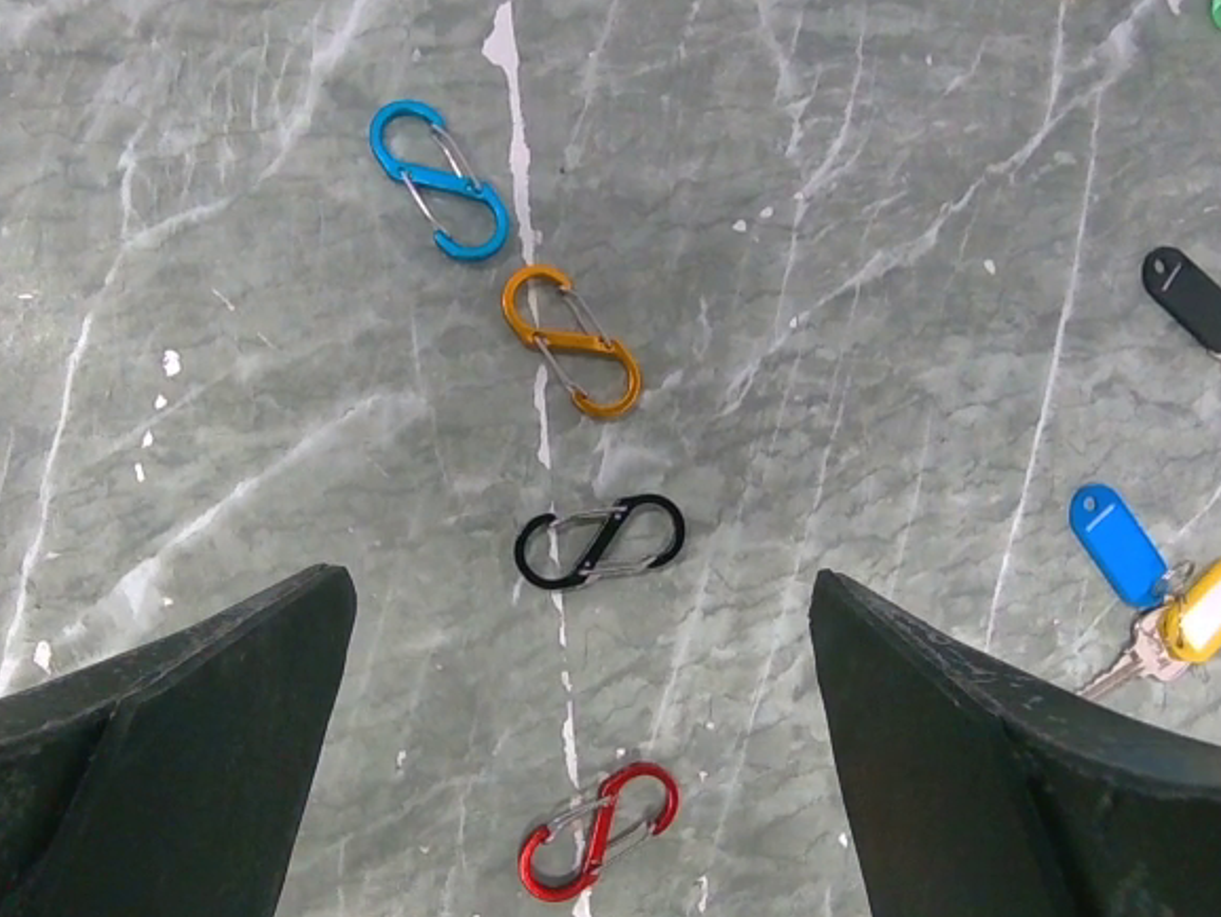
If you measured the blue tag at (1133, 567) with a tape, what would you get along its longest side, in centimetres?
Roughly 5.0 centimetres
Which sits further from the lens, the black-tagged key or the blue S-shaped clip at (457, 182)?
The black-tagged key
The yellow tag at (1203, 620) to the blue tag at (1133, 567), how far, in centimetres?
Roughly 3.4 centimetres
